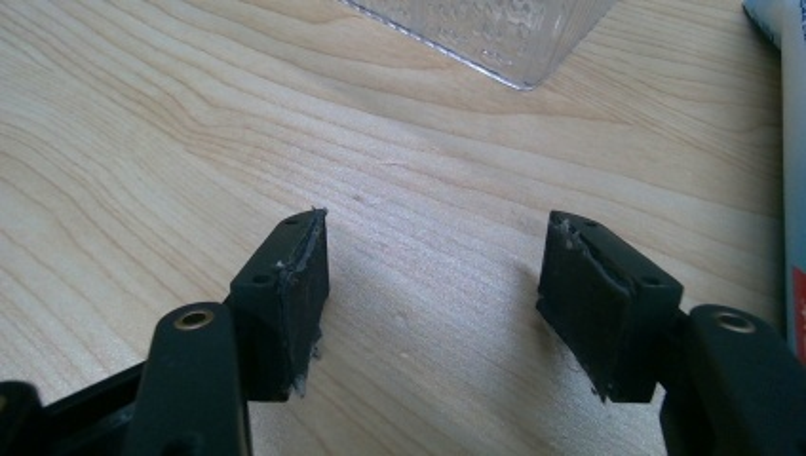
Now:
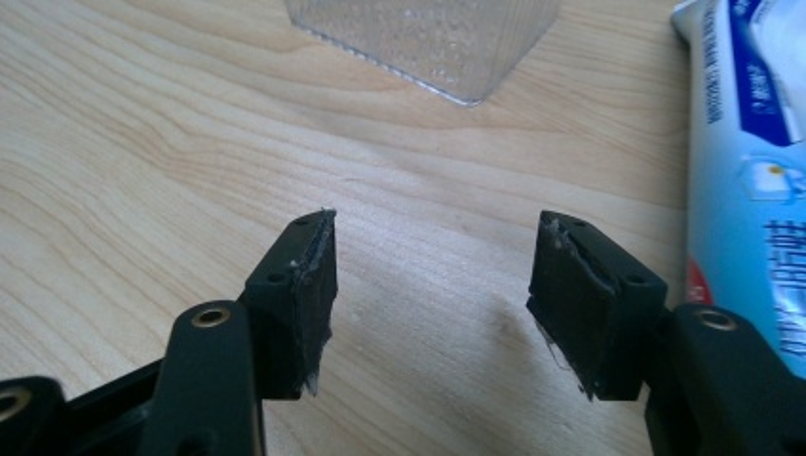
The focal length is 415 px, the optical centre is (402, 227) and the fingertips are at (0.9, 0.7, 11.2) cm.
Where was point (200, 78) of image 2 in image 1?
[226, 47]
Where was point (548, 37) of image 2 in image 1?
[607, 20]
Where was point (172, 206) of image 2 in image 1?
[192, 184]
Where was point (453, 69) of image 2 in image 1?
[507, 50]
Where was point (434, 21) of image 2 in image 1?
out of view
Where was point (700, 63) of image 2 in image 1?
[799, 57]
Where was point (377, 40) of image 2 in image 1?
[423, 15]
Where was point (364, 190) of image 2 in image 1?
[407, 177]
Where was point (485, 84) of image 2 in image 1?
[543, 69]
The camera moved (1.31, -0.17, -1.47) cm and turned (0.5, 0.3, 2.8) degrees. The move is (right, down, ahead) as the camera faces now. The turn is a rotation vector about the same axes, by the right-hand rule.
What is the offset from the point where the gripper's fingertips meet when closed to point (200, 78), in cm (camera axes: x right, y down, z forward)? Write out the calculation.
Match in image 1: (226, 47)
Lens distortion: small
Corrected for the turn = (226, 47) rotated by (-0.5, -0.3, -2.8) degrees = (216, 60)
Disparity in y = 60 - 78 = -18 px
Pixels from centre = 60 - 227 = -167 px
Depth = (focal length * move down - pixels from centre * move ahead) / disparity = (415 * (-0.17) - (-167) * (-1.47)) / (-18) = (-70.55 - 245.49) / (-18) = -316.04 / (-18) = 17.6 cm
Right of the camera = (x - centre x) * depth / focal length = (200 - 402) * 17.6 / 415 = -8.6 cm
Down from the camera = (y - centre y) * depth / focal length = (78 - 227) * 17.6 / 415 = -6.3 cm
Offset = (right, down, depth) - fingertips = (-8.6, -6.3, 17.6) - (0.9, 0.7, 11.2) = (-9.5, -7.0, 6.4) cm
Between the fingers? no
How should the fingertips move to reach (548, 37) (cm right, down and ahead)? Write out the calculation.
Match in image 1: (607, 20)
Lens distortion: small
Corrected for the turn = (607, 20) rotated by (-0.5, -0.3, -2.8) degrees = (593, 15)
Disparity in x = 593 - 548 = 45 px
Pixels from centre = 593 - 402 = 191 px
Depth = (focal length * move right - pixels from centre * move ahead) / disparity = (415 * 1.31 - 191 * (-1.47)) / 45 = (543.65 - (-280.77)) / 45 = 824.42 / 45 = 18.3 cm
Right of the camera = (x - centre x) * depth / focal length = (548 - 402) * 18.3 / 415 = 6.4 cm
Down from the camera = (y - centre y) * depth / focal length = (37 - 227) * 18.3 / 415 = -8.4 cm
Offset = (right, down, depth) - fingertips = (6.4, -8.4, 18.3) - (0.9, 0.7, 11.2) = (5.5, -9.1, 7.1) cm
Between the fingers? no
